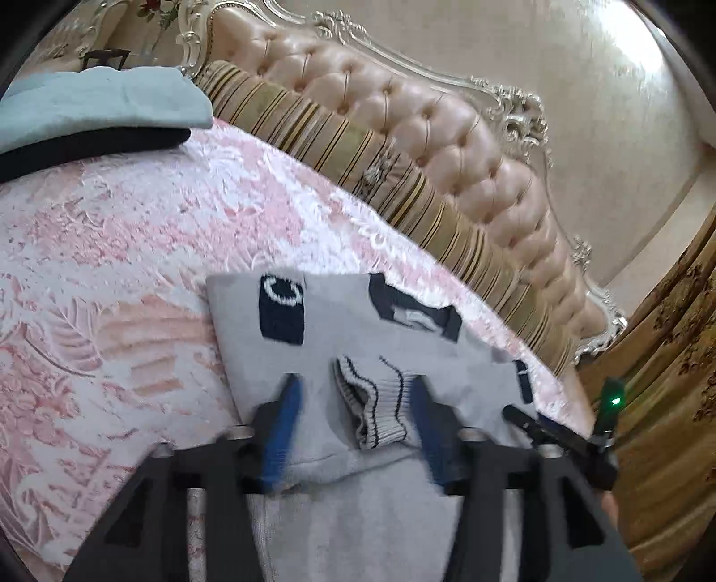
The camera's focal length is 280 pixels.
deeper object, point (260, 133) vs point (450, 130)	point (450, 130)
camera depth of point (171, 180) (inches)	7.3
measured depth of point (322, 110) (inches)	20.5
closer to viewer point (276, 274) vs point (191, 420)	point (191, 420)
3D dist point (322, 110) to point (450, 130) (inches)	15.0
range point (276, 274) to point (171, 180) (inches)	5.6
point (245, 94) distance from point (191, 420) (inches)	26.4
